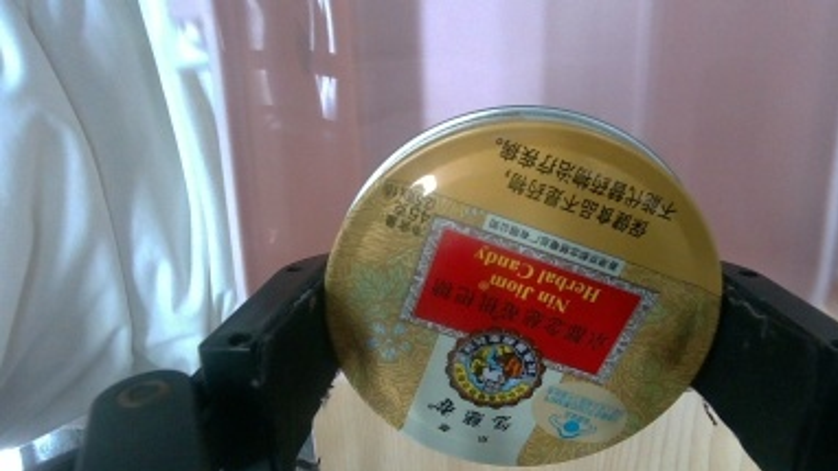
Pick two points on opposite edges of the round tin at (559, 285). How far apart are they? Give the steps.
Actual span ≈ 6.6 cm
Opposite edges: (325, 285), (720, 285)
Apparent span = 720 - 325 = 395 px
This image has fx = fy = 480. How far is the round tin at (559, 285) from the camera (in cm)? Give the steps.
Distance from the camera = focal length × actual span / apparent span = 480 × 6.6 / 395 = 8.0 cm
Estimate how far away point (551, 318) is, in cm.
8.0
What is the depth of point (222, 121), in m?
0.227
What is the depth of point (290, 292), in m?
0.080
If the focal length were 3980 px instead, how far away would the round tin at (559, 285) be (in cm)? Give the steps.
Distance from the camera = focal length × actual span / apparent span = 3980 × 6.6 / 395 = 66.5 cm
